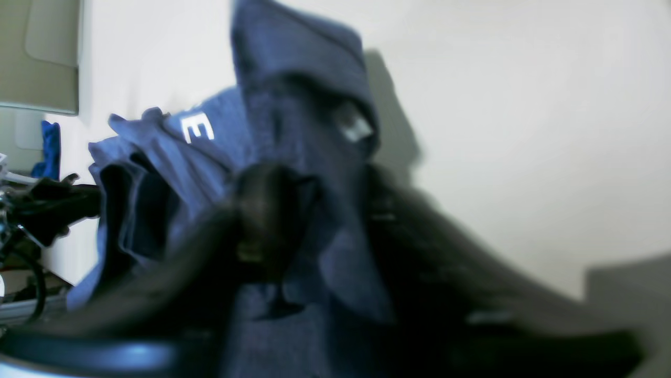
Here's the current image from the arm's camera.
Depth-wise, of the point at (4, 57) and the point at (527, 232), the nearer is the point at (527, 232).
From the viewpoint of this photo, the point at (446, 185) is 9cm away.
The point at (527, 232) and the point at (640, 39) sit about 5cm from each other.
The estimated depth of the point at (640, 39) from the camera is 7cm.
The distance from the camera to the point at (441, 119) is 10cm.
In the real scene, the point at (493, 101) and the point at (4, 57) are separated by 61cm, point to point.
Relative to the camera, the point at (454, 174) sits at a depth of 9cm.
